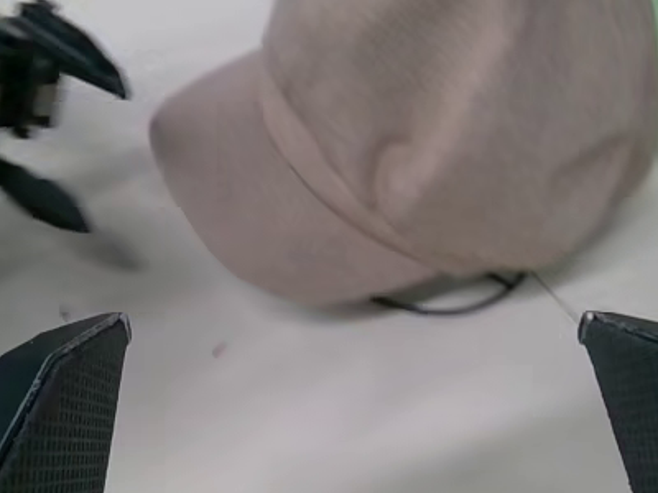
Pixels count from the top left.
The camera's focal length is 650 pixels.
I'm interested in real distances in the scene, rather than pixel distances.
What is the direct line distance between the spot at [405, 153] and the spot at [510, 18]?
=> approx 6.6 cm
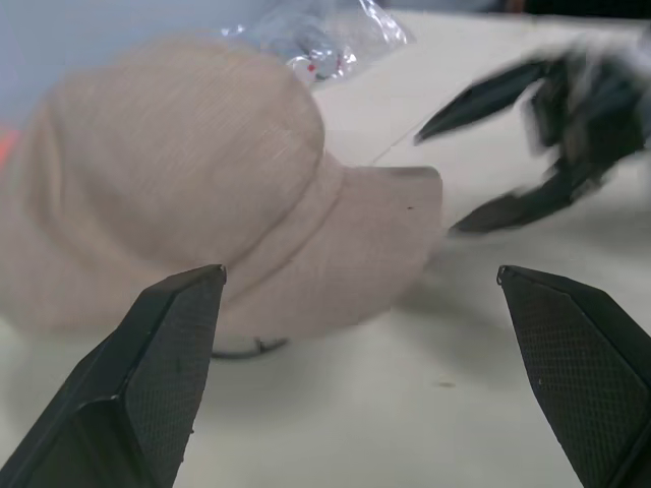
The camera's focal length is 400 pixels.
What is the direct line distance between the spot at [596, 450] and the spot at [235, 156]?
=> approx 14.0 cm
